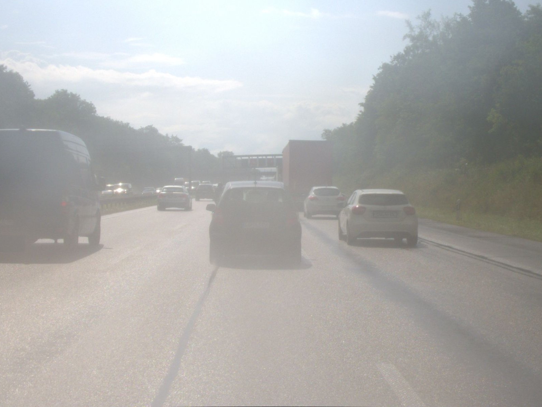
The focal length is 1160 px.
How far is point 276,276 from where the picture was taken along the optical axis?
18957 millimetres

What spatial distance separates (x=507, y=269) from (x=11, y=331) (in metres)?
11.4

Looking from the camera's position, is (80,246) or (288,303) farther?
(80,246)

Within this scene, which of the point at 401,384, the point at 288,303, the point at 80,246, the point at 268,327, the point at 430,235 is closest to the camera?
the point at 401,384

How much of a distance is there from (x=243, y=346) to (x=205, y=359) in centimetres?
88

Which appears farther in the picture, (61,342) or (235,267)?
(235,267)

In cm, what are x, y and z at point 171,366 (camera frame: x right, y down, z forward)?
(-83, 135, 966)

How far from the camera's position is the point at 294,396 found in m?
8.36

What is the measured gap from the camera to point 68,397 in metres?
8.18

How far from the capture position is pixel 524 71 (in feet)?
240

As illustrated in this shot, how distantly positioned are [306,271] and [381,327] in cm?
742

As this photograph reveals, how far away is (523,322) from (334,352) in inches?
118

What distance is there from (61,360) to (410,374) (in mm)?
2980

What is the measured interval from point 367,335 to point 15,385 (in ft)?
13.6

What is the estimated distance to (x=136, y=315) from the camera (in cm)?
1338

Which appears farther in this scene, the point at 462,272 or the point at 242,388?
the point at 462,272

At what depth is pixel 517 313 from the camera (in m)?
13.7

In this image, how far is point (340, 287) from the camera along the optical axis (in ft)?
55.5

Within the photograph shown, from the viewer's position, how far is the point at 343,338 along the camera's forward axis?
1140 centimetres

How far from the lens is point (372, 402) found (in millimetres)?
8145

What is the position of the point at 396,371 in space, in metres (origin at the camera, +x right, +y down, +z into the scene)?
(1.02, 1.35, 9.41)

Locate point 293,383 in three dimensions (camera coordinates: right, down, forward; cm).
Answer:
(17, 133, 868)

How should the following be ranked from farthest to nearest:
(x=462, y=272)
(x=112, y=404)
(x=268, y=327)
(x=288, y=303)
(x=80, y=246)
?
(x=80, y=246) > (x=462, y=272) > (x=288, y=303) > (x=268, y=327) > (x=112, y=404)
